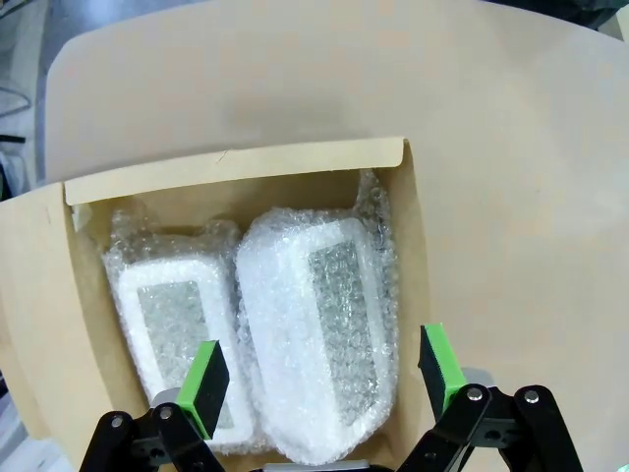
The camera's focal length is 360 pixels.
the spot at 341,298 distance to camera: 19.0 centimetres.
depth to the spot at 462,422: 8.2 centimetres.
line length the spot at 228,403 to the spot at 462,422: 17.2 centimetres.
the spot at 228,403 distance to camera: 21.3 centimetres.
closer one (the spot at 105,246, the spot at 344,24): The spot at 105,246.
the spot at 550,355 vs the spot at 400,298 farther: The spot at 550,355.
range the spot at 400,298 to the spot at 105,246: 18.3 centimetres.
